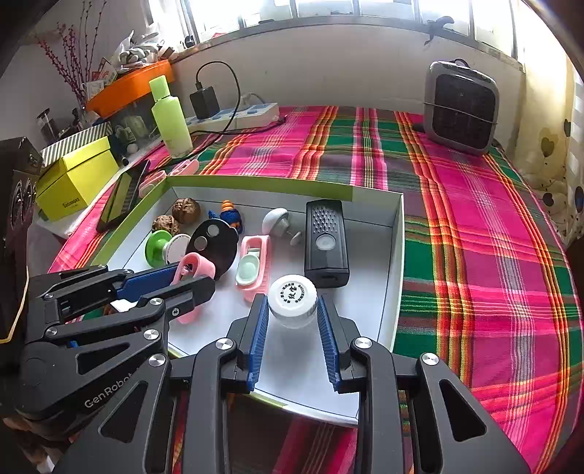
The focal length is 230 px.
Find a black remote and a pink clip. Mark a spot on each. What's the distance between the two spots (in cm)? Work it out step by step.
Black remote: at (325, 249), depth ≈ 13.9 cm
Pink clip: at (201, 265), depth ≈ 14.2 cm
Difference across the image ≈ 8.2 cm
Depth difference = 14.2 - 13.9 = 0.3 cm
Total distance = sqrt(difference across the image^2 + depth difference^2) = sqrt(8.2^2 + 0.3^2) = 8.2 cm
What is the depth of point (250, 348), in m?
0.08
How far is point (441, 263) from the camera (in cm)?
14.3
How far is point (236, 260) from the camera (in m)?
0.17
